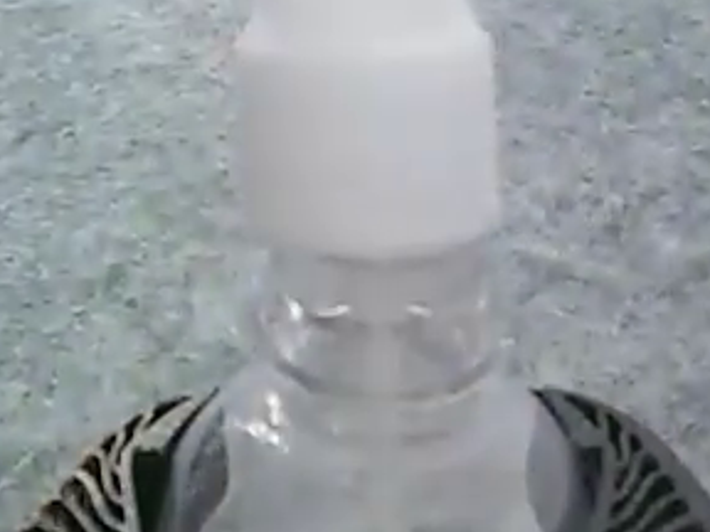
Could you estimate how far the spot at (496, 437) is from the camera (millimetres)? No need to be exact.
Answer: 112 mm
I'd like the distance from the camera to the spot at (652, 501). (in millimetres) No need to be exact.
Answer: 106 mm
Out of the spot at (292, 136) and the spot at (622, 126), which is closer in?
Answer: the spot at (292, 136)
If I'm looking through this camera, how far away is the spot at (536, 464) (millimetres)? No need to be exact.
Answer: 113 mm
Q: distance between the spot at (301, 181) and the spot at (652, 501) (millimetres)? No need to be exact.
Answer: 45 mm
